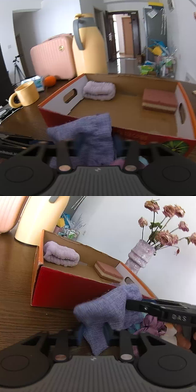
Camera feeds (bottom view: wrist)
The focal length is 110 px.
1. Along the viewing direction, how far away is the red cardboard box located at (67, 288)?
0.154 m
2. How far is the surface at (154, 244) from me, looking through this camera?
0.573 m
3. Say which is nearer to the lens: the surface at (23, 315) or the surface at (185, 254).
the surface at (23, 315)
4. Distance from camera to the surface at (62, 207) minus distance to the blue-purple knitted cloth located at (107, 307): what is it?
0.131 m
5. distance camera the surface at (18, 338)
0.102 m
